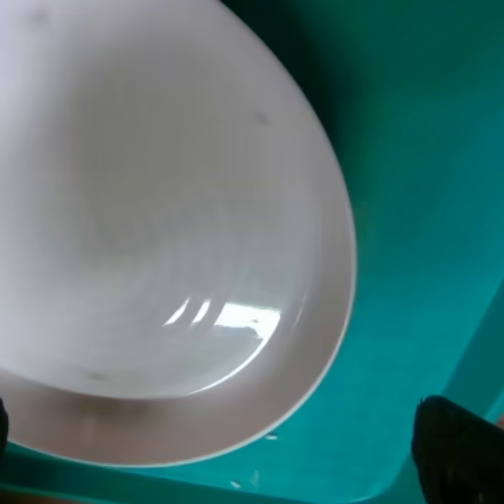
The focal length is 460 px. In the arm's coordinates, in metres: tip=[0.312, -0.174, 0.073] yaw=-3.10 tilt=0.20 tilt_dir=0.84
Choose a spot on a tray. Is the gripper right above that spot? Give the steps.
Tray: pixel (485, 98)
Going straight down, the gripper lands at: (237, 245)
Gap right in the image ~ 0.065 m
Gap up in the image ~ 0.047 m
Image right, in the arm's axes = (cos(yaw), sin(yaw)) = (cos(-3.10), sin(-3.10)) = (-0.999, -0.042)
Image up, in the arm's axes = (-sin(yaw), cos(yaw)) = (0.042, -0.999)
Move = gap right * image right + gap up * image up = 0.065 * (-0.999, -0.042) + 0.047 * (0.042, -0.999) = (-0.063, -0.050) m
New position = tip + move = (0.312, -0.174) + (-0.063, -0.050) = (0.249, -0.224) m
Distance to move = sqrt((-0.063)**2 + (-0.050)**2) = 0.080 m
Lined up (within 0.02 m)? 0.080 >= 0.02, so no
